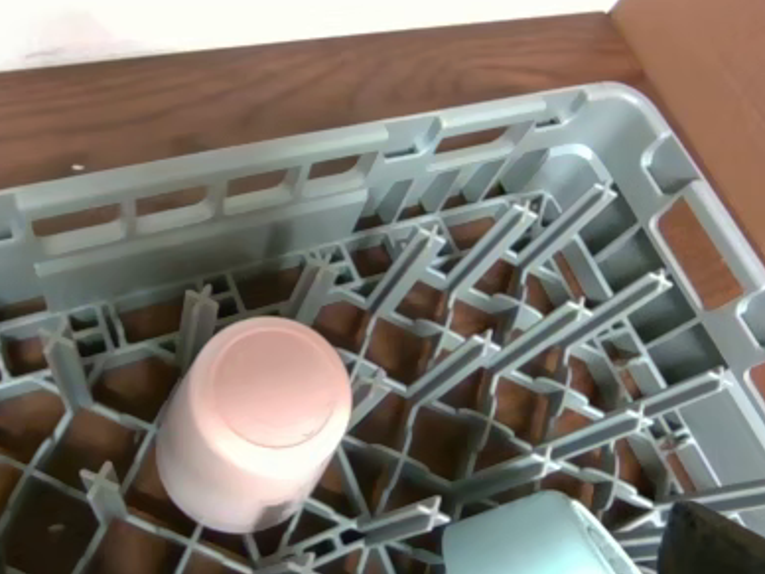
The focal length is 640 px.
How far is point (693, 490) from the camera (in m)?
0.365
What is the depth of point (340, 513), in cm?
30.6
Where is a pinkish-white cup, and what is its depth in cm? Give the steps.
Position in the image: (255, 419)
Edges: (182, 380), (322, 468)
Span in the image = √((322 - 182)² + (468 - 380)²) = 165 px
Actual span ≈ 5.6 cm
Distance = focal length × actual span / span in the image = 640 × 5.6 / 165 = 21.7 cm
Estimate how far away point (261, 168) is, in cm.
27.3
